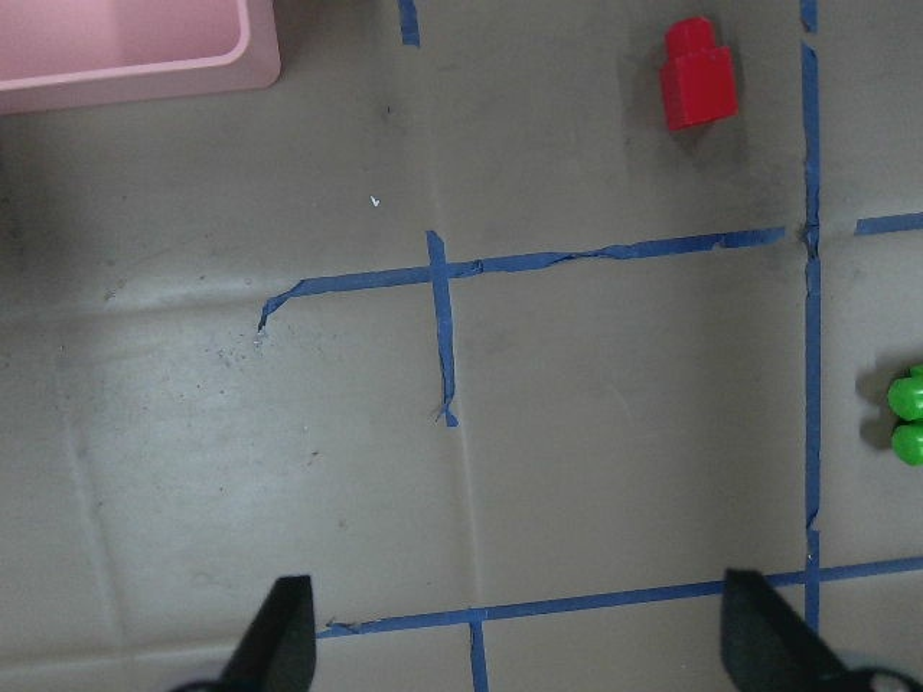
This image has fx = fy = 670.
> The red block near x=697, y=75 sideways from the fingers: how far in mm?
Probably 117 millimeters to the right.
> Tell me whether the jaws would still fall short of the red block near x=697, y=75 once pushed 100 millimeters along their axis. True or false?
True.
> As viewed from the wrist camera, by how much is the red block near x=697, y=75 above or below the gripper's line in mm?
Offset is 183 millimeters up.
